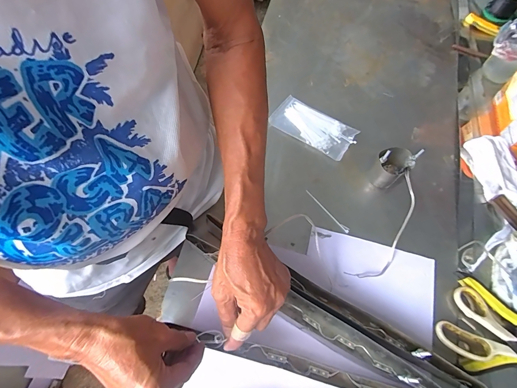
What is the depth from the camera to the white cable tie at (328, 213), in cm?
50.0
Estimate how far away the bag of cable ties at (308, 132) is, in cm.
56.8
